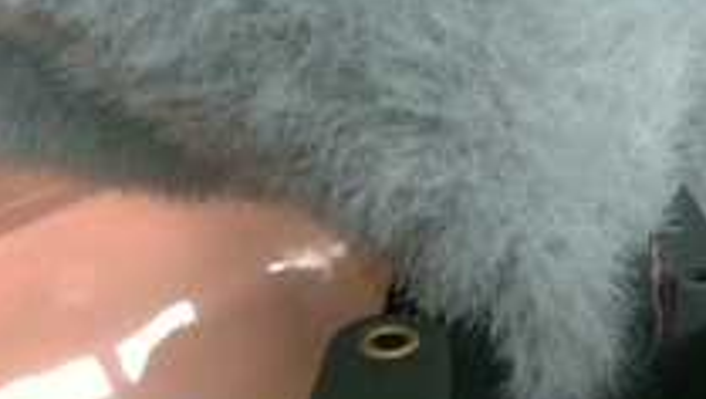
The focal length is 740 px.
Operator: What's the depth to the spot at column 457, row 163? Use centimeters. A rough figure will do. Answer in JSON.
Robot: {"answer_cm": 8}
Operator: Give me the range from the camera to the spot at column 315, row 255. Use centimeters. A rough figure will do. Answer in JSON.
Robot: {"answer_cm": 29}
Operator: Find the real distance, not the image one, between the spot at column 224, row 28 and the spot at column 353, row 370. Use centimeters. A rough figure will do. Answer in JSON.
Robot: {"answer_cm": 4}
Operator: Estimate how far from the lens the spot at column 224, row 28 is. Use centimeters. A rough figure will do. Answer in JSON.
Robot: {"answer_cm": 8}
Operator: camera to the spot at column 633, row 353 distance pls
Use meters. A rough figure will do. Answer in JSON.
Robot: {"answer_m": 0.08}
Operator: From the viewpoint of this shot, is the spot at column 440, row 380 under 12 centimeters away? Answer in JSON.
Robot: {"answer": true}
